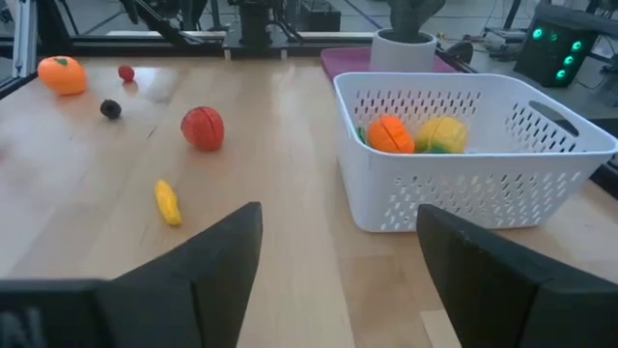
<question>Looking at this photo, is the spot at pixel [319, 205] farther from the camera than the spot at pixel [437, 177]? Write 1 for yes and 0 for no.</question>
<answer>1</answer>
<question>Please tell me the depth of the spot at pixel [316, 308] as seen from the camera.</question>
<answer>I'd say 0.212 meters.</answer>
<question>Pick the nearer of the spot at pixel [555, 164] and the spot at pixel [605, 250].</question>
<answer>The spot at pixel [555, 164] sits closer.</answer>
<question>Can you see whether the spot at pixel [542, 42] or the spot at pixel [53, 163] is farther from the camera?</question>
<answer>I'd go with the spot at pixel [542, 42].</answer>
